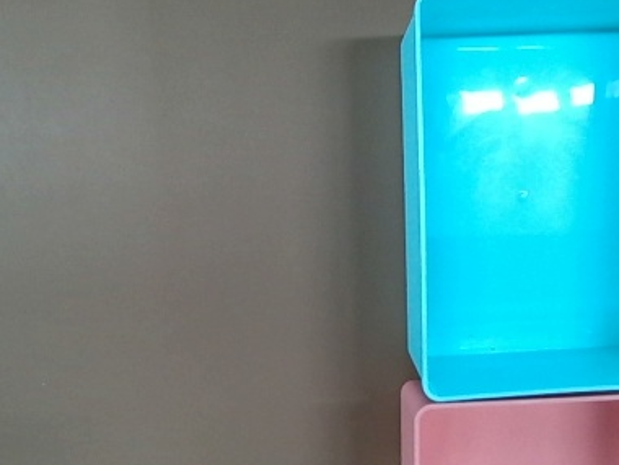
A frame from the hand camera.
Report the depth value at the spot at pixel x=245, y=367.
[A] 1197 mm
[B] 2415 mm
[C] 593 mm
=> C
How far from the camera would you say the spot at pixel x=82, y=384 is?
[A] 584 mm
[B] 984 mm
=> A
does the spot at pixel x=597, y=266 sit further than 280 mm away from the lens
[A] Yes
[B] No
=> A
So how far away from us is the spot at pixel x=375, y=376 in this picture?
[A] 601 mm
[B] 306 mm
=> A
Which sits further from the lens, the spot at pixel x=587, y=87 or the spot at pixel x=412, y=444?
[A] the spot at pixel x=412, y=444
[B] the spot at pixel x=587, y=87
=> B
depth from camera for the spot at pixel x=328, y=61
[A] 289 mm
[B] 587 mm
=> B
